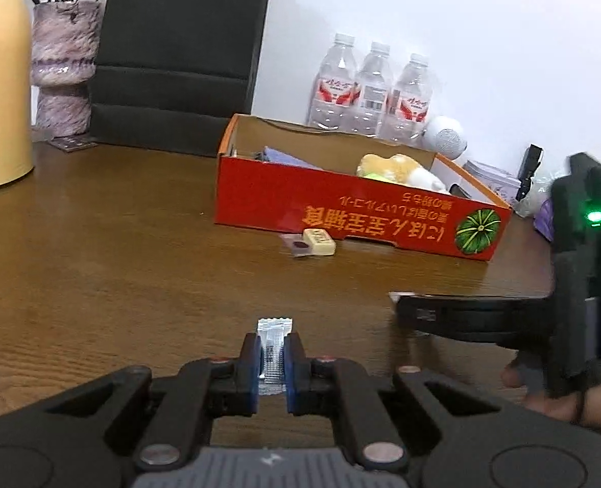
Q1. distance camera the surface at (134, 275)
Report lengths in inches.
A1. 11 inches.

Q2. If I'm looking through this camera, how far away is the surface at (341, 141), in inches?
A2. 22 inches.

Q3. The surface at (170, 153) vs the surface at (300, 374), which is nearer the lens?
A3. The surface at (300, 374).

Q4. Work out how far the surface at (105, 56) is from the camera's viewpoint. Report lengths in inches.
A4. 19 inches.

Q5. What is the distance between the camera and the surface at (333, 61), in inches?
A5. 23 inches.

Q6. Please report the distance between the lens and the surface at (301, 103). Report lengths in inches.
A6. 26 inches.

